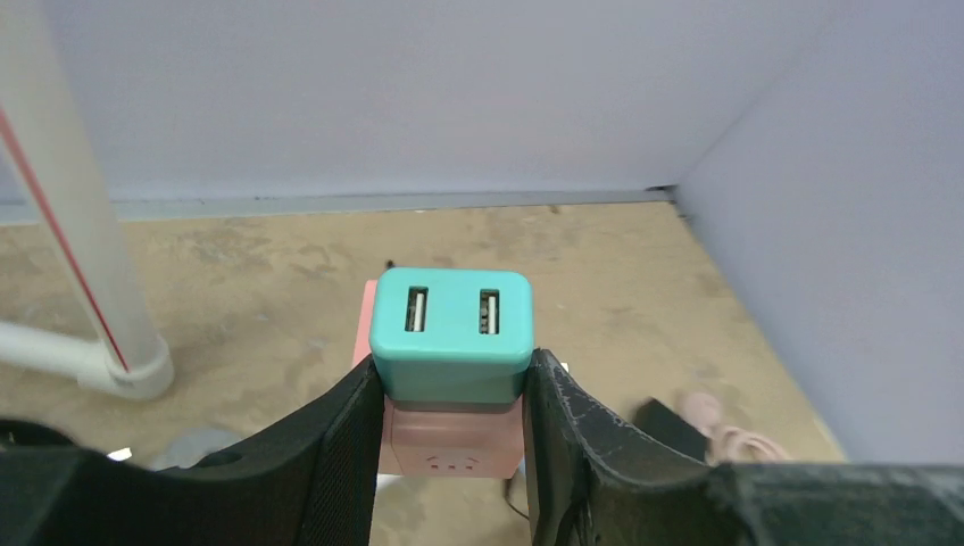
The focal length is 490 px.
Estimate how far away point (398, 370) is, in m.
0.123
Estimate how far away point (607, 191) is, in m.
0.716
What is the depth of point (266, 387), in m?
0.368
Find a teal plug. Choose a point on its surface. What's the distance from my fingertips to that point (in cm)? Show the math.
Where the fingertips would meet: at (463, 357), depth ≈ 14.8 cm
Teal plug: at (453, 317), depth ≈ 12.2 cm
Ahead = object depth − fingertip depth = 12.2 − 14.8 = -2.6 cm
Right of the fingertips ≈ -0.1 cm
Down from the fingertips ≈ -1.4 cm
Distance = √(ahead² + right² + down²) = √((-2.6)² + (-0.1)² + (-1.4)²) = 3.0 cm
